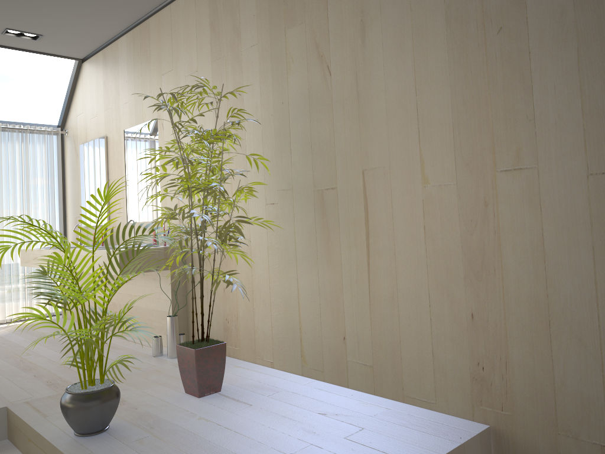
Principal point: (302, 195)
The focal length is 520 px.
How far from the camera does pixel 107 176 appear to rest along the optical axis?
512 centimetres

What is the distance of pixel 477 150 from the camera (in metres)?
2.28

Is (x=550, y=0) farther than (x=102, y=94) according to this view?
No

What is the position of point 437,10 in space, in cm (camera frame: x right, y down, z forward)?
(63, -86, 242)

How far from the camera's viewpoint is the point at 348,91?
2.83m

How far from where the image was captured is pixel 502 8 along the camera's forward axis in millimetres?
2196

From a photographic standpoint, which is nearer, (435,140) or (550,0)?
(550,0)

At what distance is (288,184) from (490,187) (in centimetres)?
130

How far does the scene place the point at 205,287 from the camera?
3.86 m

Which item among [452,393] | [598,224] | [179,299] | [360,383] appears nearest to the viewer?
[598,224]

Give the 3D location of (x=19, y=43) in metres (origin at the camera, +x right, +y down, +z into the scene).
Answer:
(-2.71, -1.46, 5.02)

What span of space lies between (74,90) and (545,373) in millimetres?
5393

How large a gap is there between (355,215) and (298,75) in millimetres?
933

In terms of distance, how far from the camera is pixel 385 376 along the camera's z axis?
8.70 feet

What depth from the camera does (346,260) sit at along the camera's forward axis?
2.84m

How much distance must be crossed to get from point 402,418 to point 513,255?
0.90 meters

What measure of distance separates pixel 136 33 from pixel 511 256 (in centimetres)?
382

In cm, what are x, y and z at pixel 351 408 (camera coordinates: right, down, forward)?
(24, 103, 253)

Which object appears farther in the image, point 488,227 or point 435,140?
point 435,140

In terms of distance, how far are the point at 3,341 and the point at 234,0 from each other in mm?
3536

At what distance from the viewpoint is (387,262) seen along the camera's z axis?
264cm

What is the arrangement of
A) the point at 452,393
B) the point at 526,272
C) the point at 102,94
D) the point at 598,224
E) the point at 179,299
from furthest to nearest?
the point at 102,94 → the point at 179,299 → the point at 452,393 → the point at 526,272 → the point at 598,224

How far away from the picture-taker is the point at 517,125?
215 centimetres
